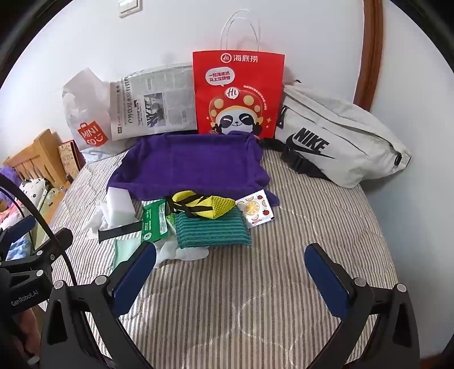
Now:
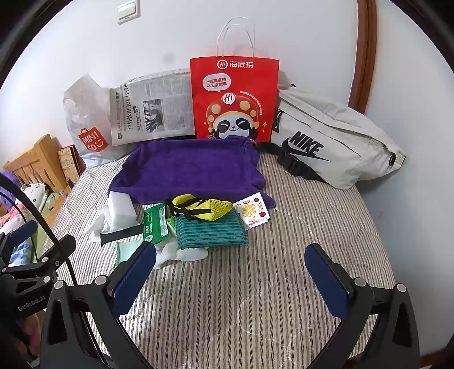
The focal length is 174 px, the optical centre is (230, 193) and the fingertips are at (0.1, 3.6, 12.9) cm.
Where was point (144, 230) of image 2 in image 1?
[143, 227]
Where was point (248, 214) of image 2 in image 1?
[251, 212]
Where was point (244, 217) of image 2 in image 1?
[246, 215]
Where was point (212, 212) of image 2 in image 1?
[214, 209]
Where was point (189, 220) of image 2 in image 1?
[189, 217]
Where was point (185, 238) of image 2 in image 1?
[186, 236]
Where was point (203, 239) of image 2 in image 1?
[203, 238]
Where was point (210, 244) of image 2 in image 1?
[211, 243]
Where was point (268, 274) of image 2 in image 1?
[271, 275]
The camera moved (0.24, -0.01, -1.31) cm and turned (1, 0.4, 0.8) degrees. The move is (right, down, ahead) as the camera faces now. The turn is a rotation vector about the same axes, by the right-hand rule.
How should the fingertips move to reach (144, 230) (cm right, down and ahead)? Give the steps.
Match in image 1: (143, 227)
Lens distortion: too large to triangulate
Depth by eye ≈ 30.2 cm
Right of the camera ≈ -16.6 cm
Down from the camera ≈ 7.1 cm
Offset = (right, down, depth) − fingertips = (-16.6, 7.1, 30.2) − (0.1, 3.6, 12.9) = (-16.7, 3.5, 17.3) cm
Between the fingers? no
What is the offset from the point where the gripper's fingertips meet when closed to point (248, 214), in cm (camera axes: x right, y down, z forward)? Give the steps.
Match in image 1: (251, 212)
Lens distortion: small
Without the rotation = (251, 212) rotated by (-1, -0.4, -0.8) degrees = (250, 215)
Disparity in x = 250 − 248 = 2 px, too small to triangulate
Depth by eye ≈ 34.1 cm
Right of the camera = (x − centre x) × depth ÷ focal length = (248 − 230) × 34.1 ÷ 174 = 3.5 cm
Down from the camera = (y − centre y) × depth ÷ focal length = (214 − 193) × 34.1 ÷ 174 = 4.1 cm
Offset = (right, down, depth) − fingertips = (3.5, 4.1, 34.1) − (0.1, 3.6, 12.9) = (3.4, 0.5, 21.2) cm
Between the fingers? no
